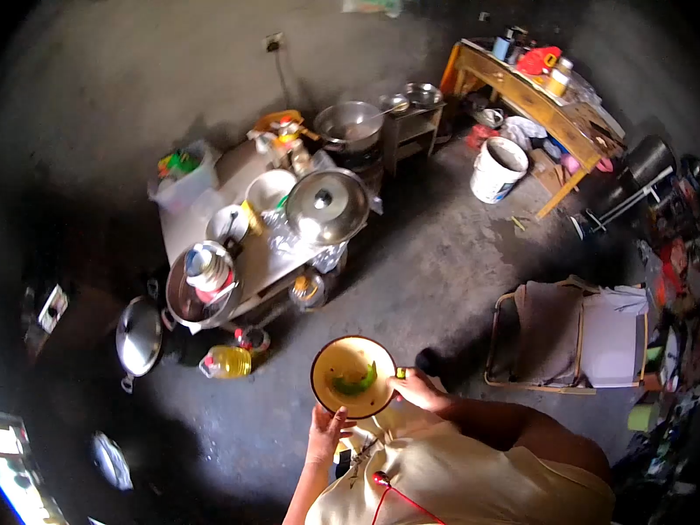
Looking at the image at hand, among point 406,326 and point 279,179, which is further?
point 406,326

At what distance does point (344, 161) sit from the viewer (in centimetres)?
137.0

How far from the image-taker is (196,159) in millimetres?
997

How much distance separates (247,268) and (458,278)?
113.6cm

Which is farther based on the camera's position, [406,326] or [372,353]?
[406,326]

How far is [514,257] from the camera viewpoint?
1.51 m

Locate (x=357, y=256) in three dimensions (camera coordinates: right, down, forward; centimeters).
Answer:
(4.5, -3.6, 164.9)

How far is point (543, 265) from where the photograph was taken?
59.86 inches

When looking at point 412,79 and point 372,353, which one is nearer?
point 372,353

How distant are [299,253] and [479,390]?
1161mm

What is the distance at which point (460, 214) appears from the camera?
164.9 centimetres

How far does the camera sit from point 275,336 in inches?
53.31

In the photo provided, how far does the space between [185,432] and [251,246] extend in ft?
4.20

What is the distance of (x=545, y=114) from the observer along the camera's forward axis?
1080 mm

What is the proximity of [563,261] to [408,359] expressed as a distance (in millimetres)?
1412

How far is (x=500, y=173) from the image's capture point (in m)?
1.41

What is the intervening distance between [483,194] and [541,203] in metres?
0.58

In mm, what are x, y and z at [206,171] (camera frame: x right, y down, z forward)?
(-634, -404, 1019)

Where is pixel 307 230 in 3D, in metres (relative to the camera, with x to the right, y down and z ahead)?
(-0.151, -0.114, 0.954)

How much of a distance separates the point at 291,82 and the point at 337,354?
124.0 centimetres

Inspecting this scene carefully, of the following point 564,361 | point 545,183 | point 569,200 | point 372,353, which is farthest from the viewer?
point 569,200

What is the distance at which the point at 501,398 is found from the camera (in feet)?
3.68

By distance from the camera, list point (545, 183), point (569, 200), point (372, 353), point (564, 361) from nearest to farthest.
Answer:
point (372, 353)
point (564, 361)
point (545, 183)
point (569, 200)
